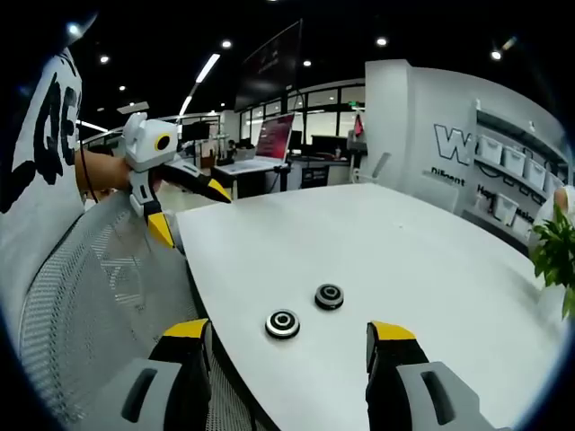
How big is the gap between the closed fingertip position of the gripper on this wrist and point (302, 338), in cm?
11.9

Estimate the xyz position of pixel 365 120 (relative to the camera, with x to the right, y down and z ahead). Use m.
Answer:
(1.033, -1.475, 2.137)

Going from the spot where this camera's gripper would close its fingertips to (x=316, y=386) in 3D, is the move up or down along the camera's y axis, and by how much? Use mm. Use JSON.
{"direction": "down", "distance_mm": 111}

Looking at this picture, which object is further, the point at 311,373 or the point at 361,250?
the point at 361,250

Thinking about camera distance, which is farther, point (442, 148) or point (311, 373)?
point (442, 148)

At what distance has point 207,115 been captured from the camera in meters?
4.040

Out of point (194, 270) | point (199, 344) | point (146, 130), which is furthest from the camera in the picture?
point (194, 270)

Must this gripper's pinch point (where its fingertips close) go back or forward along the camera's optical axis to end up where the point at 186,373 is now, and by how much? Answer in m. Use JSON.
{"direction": "back", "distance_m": 0.057}

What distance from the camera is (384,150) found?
80.11 inches

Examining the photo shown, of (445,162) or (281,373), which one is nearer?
(281,373)

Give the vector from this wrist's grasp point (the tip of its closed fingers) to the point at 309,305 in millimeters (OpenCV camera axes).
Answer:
(26, 53, 141)

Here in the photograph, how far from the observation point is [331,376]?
0.164 meters

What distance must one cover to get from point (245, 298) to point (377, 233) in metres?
0.399

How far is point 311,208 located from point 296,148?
7.040 ft

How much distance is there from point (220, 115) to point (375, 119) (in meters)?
3.972

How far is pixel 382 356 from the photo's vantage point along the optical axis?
8.7 centimetres

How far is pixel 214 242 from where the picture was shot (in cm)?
41.1

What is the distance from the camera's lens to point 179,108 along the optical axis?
344.3cm

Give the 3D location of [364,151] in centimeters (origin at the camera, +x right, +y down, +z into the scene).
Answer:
(100.3, -103.9, 225.2)

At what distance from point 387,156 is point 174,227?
7.715 ft

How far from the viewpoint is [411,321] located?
22.7 centimetres

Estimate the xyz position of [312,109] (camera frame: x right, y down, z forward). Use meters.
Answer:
(0.492, -2.567, 3.500)

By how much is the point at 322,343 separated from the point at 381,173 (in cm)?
237.3

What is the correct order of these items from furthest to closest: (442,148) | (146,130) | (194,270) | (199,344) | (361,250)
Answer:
1. (442,148)
2. (361,250)
3. (194,270)
4. (146,130)
5. (199,344)

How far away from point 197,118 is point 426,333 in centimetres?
554.9

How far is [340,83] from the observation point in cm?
264.8

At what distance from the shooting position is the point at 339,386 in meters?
0.151
